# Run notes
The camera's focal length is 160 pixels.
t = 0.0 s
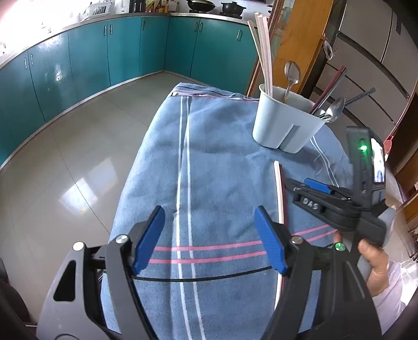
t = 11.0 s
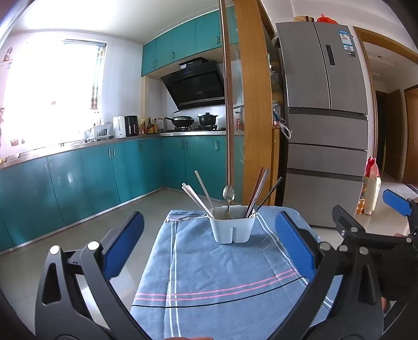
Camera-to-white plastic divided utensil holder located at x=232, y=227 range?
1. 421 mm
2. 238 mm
1
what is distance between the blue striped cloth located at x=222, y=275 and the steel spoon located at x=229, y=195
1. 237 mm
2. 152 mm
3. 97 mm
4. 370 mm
1
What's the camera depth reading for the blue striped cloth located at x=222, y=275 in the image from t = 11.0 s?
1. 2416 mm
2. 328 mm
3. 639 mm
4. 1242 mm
2
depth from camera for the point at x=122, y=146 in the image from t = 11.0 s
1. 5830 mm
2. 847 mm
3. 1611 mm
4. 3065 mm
3
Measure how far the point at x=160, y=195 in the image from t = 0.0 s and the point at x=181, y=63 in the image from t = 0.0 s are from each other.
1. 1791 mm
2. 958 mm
1
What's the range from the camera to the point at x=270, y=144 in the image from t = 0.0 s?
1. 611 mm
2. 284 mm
2
